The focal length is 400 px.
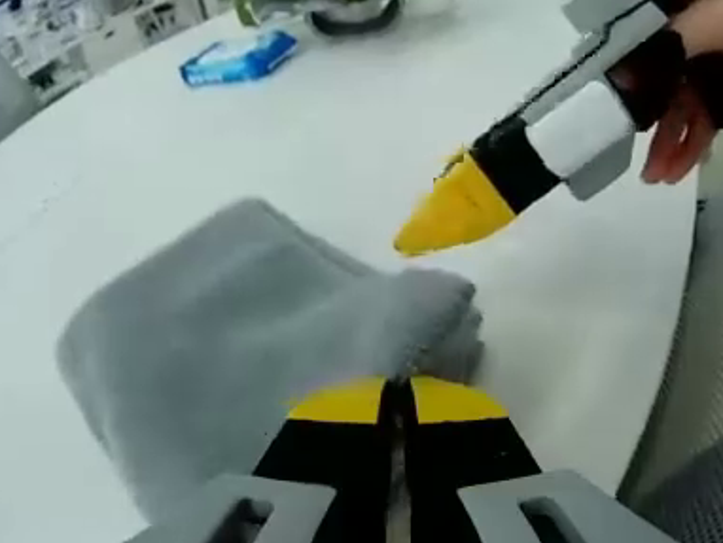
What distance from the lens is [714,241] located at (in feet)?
0.670

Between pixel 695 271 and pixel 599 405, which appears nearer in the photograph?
pixel 599 405

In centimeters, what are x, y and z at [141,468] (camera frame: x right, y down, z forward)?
(-9.0, 8.4, 13.3)

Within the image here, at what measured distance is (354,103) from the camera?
1.344 feet

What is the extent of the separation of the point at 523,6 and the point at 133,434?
0.869 m

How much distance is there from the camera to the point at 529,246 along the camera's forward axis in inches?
9.44

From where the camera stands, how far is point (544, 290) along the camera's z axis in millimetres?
215

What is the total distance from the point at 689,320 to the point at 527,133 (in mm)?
170

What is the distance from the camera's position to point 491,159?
4.76 inches

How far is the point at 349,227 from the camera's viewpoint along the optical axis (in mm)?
280

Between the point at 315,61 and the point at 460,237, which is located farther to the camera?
the point at 315,61

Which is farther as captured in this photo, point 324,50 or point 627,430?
point 324,50

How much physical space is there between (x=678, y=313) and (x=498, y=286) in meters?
0.115

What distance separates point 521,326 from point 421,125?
230mm

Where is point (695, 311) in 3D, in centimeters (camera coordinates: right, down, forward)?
(19.6, 3.3, 17.8)

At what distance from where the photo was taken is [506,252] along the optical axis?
24.0cm

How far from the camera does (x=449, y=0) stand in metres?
0.574

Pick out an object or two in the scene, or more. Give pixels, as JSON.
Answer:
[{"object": "folded towel", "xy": [250, 335]}]
